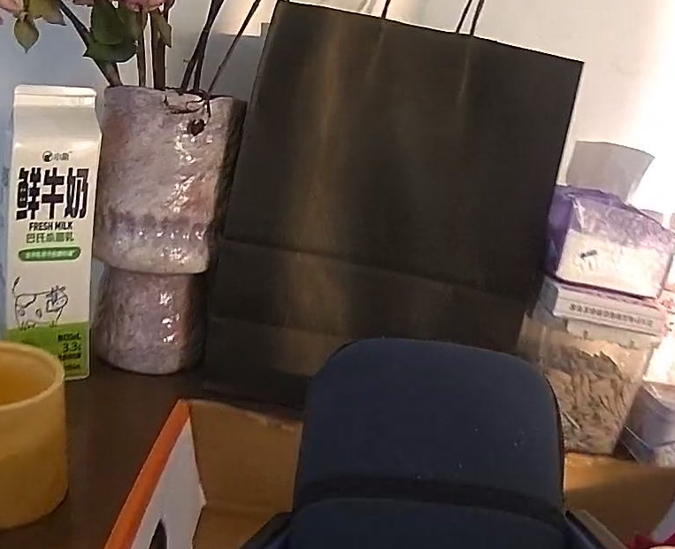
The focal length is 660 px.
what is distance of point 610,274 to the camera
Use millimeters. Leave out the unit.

494

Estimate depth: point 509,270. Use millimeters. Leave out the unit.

518

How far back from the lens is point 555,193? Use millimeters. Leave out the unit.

501

